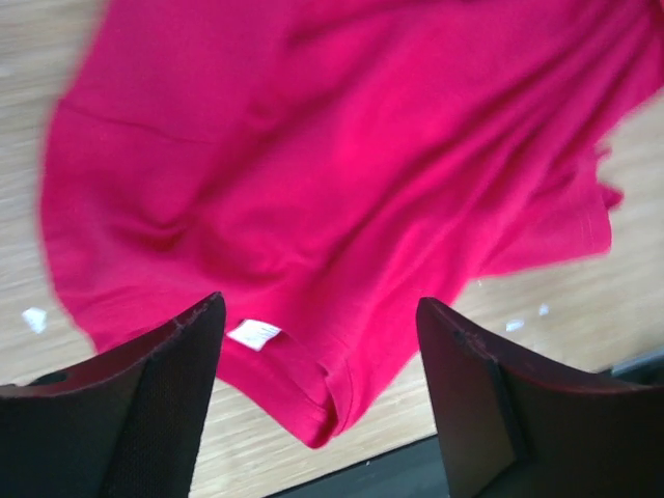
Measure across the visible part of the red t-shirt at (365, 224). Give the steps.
Real size: about 35.5 cm
Edge pixels: (40, 224), (609, 224)
Size in the image = 609 - 40 = 569 px
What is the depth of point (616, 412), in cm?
4.9
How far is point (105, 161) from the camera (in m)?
0.206
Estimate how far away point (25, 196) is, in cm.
21.2
